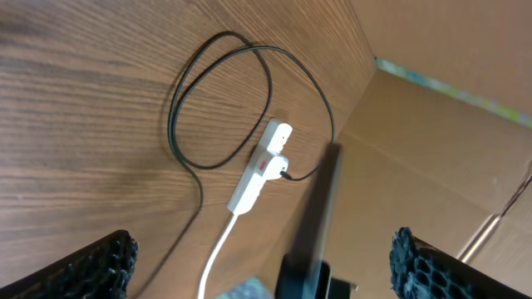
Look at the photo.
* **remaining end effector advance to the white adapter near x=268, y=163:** 14.0 in.
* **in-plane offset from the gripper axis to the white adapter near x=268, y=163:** 0.1 in to the right, 6.4 in down.
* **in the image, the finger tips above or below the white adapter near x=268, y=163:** Below.
